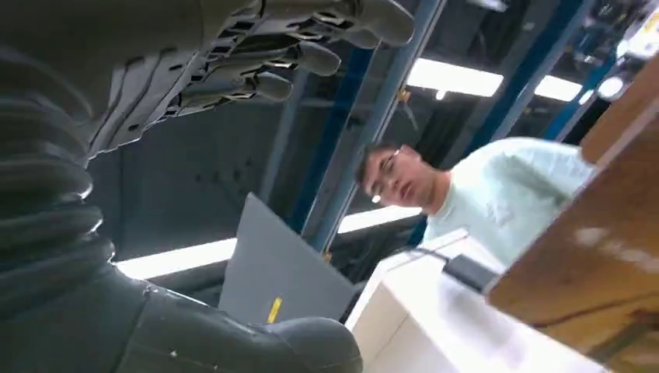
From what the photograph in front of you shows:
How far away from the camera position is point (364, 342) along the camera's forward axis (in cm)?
57.0

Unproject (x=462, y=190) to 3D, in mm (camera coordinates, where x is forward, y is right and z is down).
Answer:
(813, 306, -2)

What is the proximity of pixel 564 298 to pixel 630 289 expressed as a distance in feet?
0.035

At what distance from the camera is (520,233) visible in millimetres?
701

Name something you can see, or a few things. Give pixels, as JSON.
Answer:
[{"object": "sensor", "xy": [470, 271]}]

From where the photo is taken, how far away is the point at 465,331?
375 mm

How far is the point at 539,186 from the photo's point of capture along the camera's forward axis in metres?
0.688

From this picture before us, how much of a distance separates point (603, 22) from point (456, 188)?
1.402 m

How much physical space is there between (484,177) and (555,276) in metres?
0.773

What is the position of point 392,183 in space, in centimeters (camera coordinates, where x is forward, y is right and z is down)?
(87.3, 14.6, -2.1)

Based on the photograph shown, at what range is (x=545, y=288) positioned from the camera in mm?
67

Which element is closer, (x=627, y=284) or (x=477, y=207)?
(x=627, y=284)

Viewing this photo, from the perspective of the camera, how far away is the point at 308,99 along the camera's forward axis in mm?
2426

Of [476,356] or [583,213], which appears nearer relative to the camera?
[583,213]

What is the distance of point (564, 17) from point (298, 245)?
12.220ft

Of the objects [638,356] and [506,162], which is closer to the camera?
[638,356]

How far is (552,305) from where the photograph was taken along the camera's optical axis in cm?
6.8

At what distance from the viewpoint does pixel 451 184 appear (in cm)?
84.7
